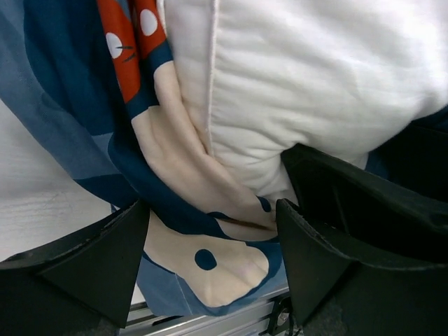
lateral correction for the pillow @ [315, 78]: Right: 4.0 centimetres.
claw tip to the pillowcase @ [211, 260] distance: 5.2 centimetres.
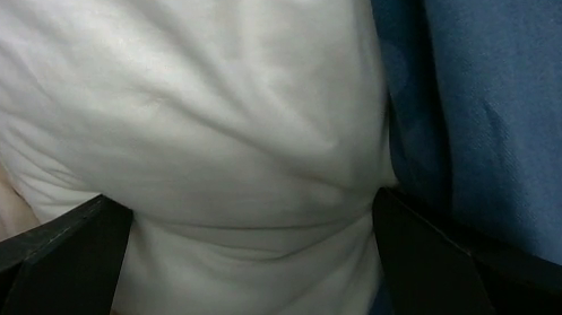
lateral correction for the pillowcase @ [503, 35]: Right: 5.1 centimetres.
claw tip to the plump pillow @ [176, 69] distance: 5.7 centimetres.
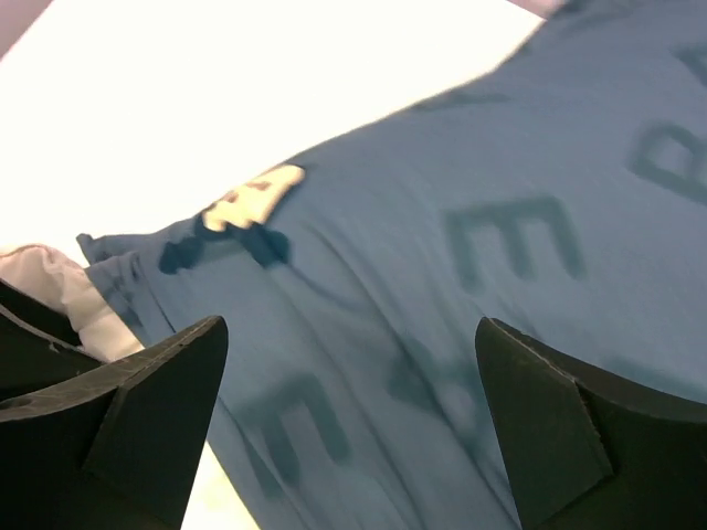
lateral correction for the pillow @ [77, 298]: Left: 15.5 centimetres.
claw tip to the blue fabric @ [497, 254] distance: 8.9 centimetres.
